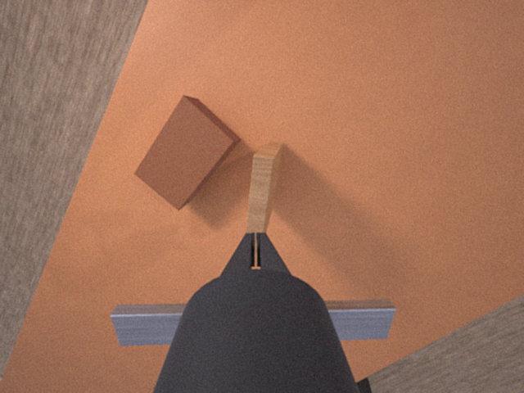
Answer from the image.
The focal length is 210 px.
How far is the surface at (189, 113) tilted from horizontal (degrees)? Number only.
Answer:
0
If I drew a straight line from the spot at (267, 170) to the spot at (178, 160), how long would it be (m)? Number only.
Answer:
0.180
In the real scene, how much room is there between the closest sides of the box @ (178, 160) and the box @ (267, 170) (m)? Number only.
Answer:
0.047
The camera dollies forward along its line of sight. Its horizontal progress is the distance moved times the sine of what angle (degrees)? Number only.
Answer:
21
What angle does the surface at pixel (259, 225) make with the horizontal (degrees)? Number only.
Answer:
1
